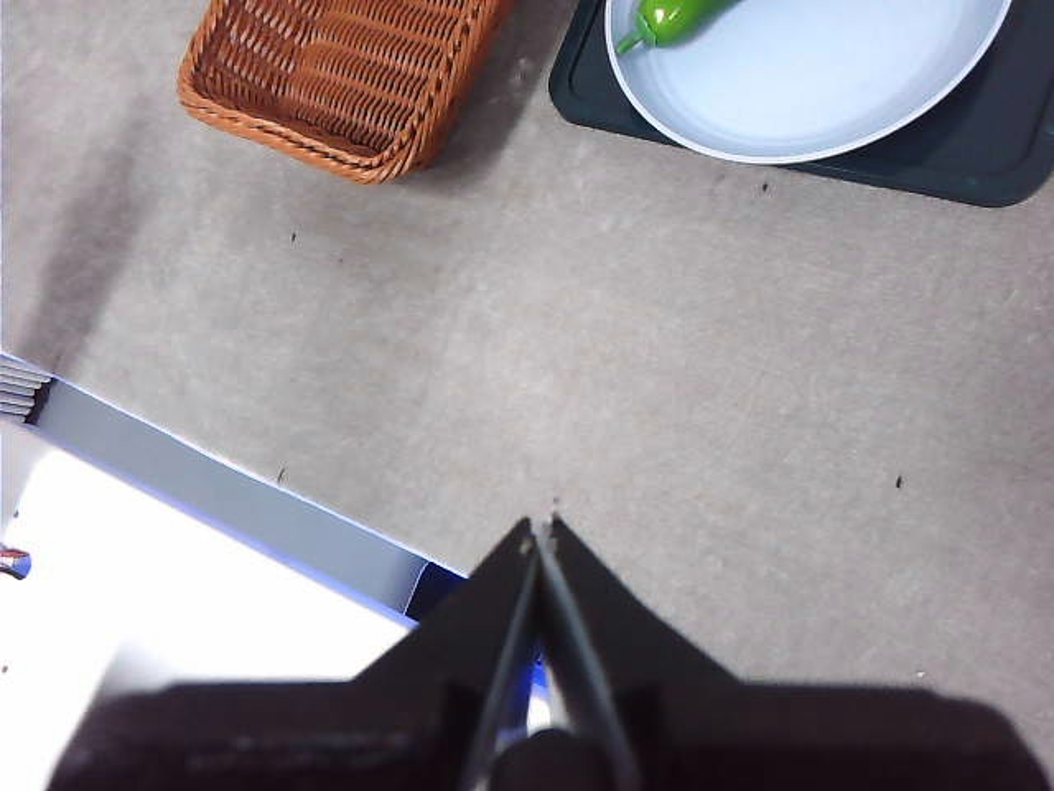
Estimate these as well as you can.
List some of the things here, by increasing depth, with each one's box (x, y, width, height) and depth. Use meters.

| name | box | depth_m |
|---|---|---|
| black tray | [550, 0, 504, 206] | 0.358 |
| white plate | [604, 0, 407, 163] | 0.399 |
| brown wicker basket | [178, 0, 331, 183] | 0.484 |

